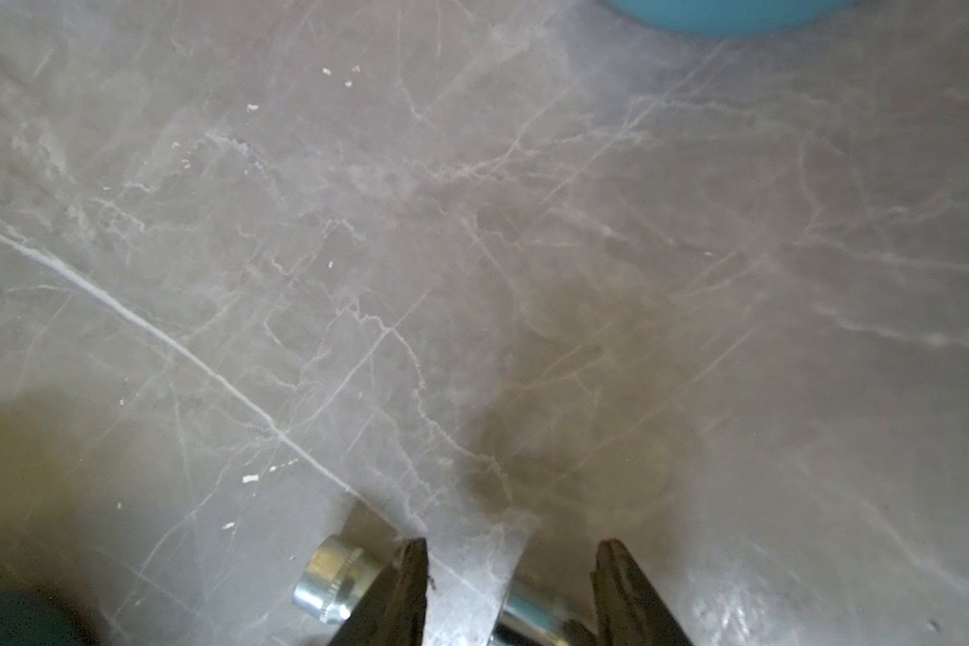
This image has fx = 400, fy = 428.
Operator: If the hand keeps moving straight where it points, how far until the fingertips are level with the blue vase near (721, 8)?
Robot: About 0.049 m.
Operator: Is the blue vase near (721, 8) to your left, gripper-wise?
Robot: no
